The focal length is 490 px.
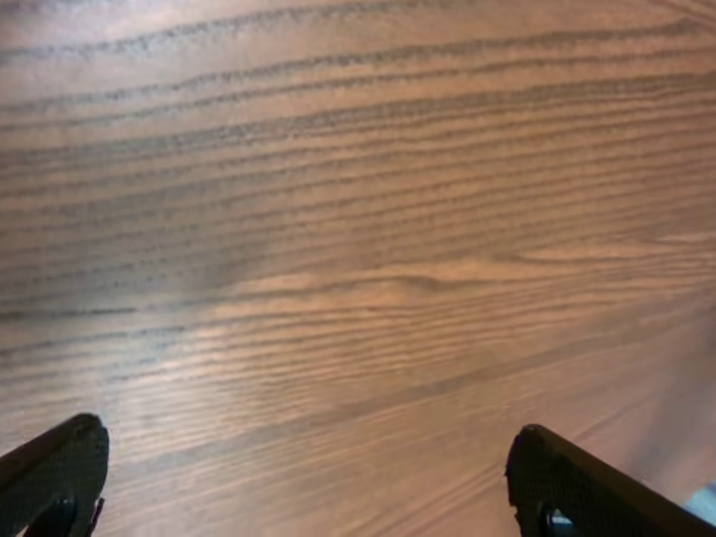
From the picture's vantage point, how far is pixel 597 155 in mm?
260

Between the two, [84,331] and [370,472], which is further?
[370,472]

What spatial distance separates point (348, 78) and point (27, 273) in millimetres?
116

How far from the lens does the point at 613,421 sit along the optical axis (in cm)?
44.3

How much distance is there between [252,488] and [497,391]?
16.1 centimetres

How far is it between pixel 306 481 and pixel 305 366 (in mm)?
73

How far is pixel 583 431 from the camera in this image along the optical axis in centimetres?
41.4

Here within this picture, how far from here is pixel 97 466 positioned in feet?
0.289

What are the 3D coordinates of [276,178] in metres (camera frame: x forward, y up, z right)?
(0.162, 0.030, -0.028)

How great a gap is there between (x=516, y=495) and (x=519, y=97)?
0.167 m

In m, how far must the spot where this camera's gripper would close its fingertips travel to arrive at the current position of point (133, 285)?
0.086

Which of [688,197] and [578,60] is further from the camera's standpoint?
[688,197]

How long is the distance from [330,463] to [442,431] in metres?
0.078

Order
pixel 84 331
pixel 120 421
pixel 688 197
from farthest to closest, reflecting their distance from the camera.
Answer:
pixel 688 197 > pixel 120 421 > pixel 84 331

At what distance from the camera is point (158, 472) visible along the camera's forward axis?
0.185 metres

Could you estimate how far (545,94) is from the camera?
8.60 inches

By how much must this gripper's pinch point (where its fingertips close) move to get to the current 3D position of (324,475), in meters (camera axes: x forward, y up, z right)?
(0.152, -0.072, -0.007)

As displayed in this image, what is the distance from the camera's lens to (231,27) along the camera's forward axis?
13.4 cm

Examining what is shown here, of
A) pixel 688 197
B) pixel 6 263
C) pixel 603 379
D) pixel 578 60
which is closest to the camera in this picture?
pixel 6 263

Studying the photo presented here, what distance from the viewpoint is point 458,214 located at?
0.721ft

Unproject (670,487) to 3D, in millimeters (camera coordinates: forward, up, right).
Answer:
(658, -281, 400)

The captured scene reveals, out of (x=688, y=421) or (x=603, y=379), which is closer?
(x=603, y=379)

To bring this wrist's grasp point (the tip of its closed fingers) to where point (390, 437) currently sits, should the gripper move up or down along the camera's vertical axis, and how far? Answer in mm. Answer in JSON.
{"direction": "down", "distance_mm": 58}

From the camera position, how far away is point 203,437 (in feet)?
0.626

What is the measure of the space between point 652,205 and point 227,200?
0.902 ft

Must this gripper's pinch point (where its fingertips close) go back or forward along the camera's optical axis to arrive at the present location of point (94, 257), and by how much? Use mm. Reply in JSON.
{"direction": "forward", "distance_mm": 43}

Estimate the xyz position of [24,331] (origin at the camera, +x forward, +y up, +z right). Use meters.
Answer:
(0.135, -0.019, -0.099)
